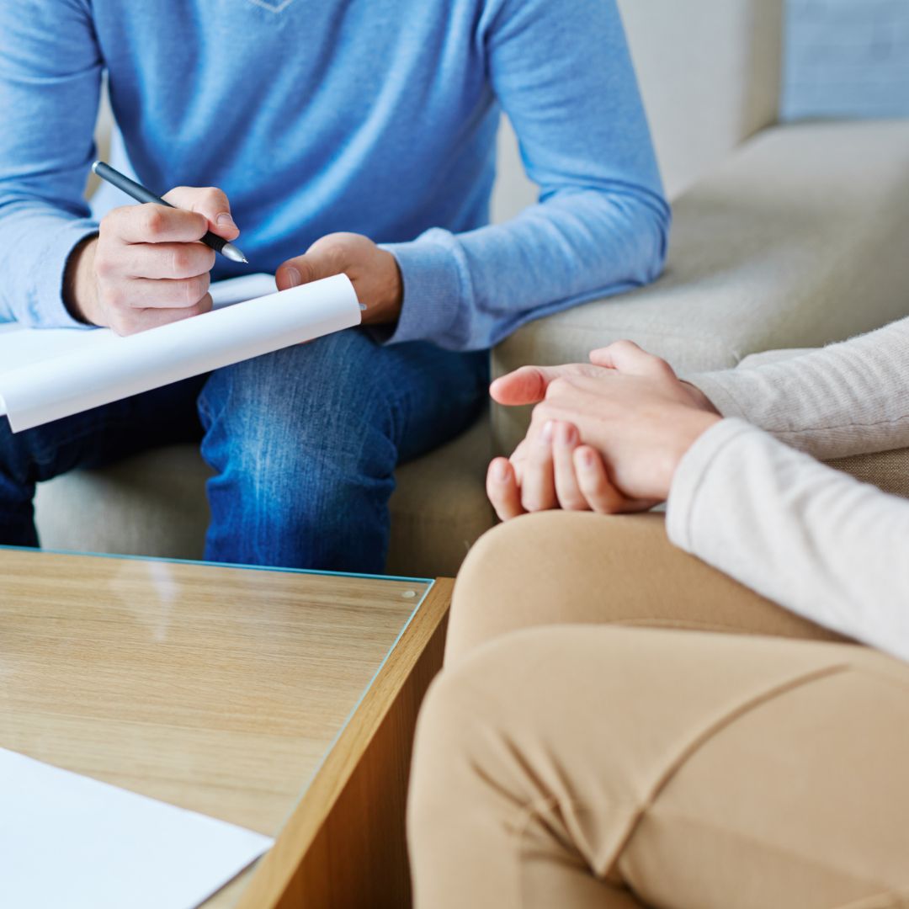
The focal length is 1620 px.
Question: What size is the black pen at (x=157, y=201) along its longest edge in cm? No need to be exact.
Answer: That's around 13 cm.

